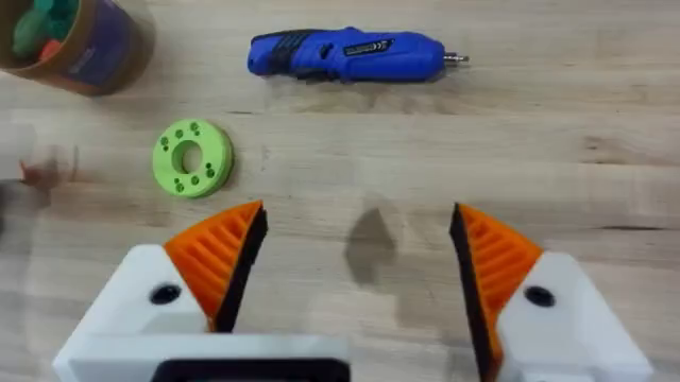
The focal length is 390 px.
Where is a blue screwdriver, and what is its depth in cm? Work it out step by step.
Pixel: (345, 55)
Edge pixels: (249, 52), (467, 57)
Apparent size = sqrt((467 - 249)^2 + (57 - 52)^2) = 218 px
True size: about 22.7 cm
Distance = focal length * true size / apparent size = 390 * 22.7 / 218 = 40.6 cm
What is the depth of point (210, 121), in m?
0.45
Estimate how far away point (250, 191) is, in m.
0.43
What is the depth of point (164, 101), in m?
0.47
